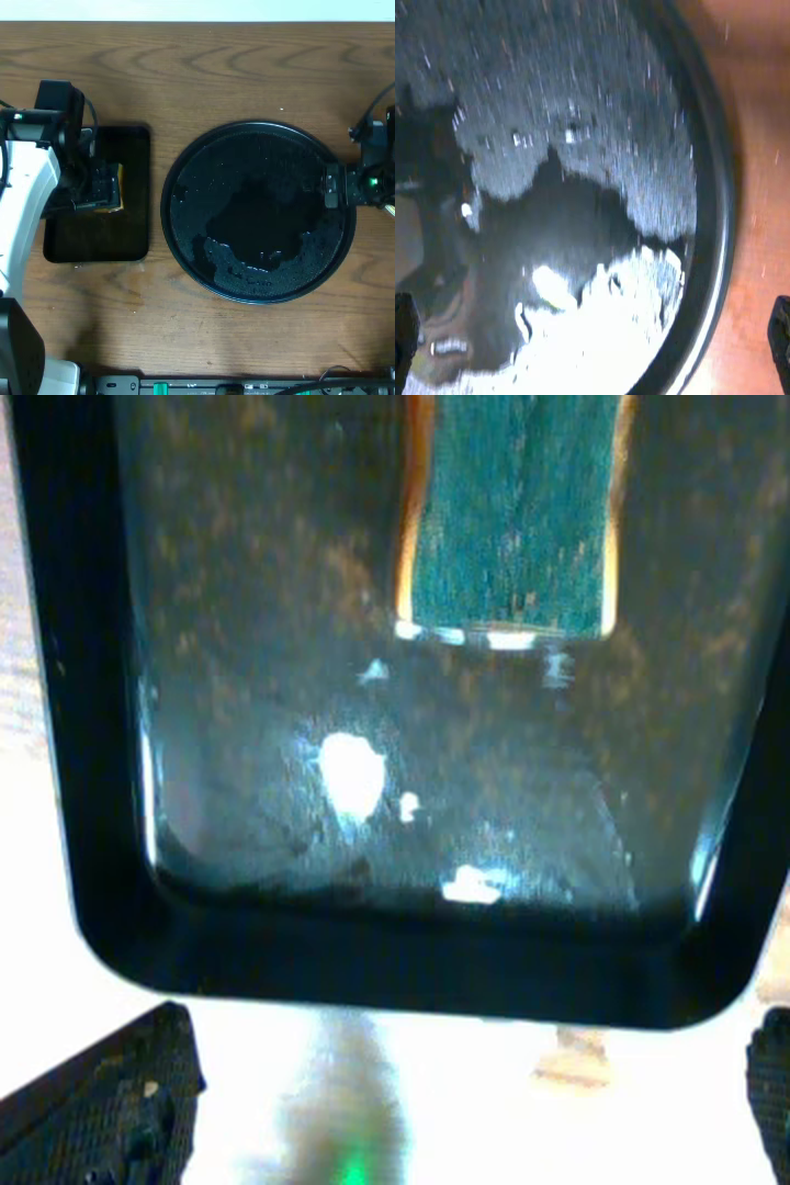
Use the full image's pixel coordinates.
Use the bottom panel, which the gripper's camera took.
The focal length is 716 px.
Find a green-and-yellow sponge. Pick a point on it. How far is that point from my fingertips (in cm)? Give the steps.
Where the fingertips would meet: at (468, 1043), depth: about 9.5 cm
Green-and-yellow sponge: at (510, 517), depth: about 15.9 cm
Ahead = object depth - fingertip depth = 15.9 - 9.5 = 6.4 cm
Right of the fingertips: about 0.9 cm
Down from the fingertips: about -9.5 cm
Distance = sqrt(ahead^2 + right^2 + down^2) = sqrt(6.4^2 + 0.9^2 + (-9.5)^2) = 11.5 cm
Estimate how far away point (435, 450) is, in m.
0.153
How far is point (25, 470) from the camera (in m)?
0.144
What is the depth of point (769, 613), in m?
0.194
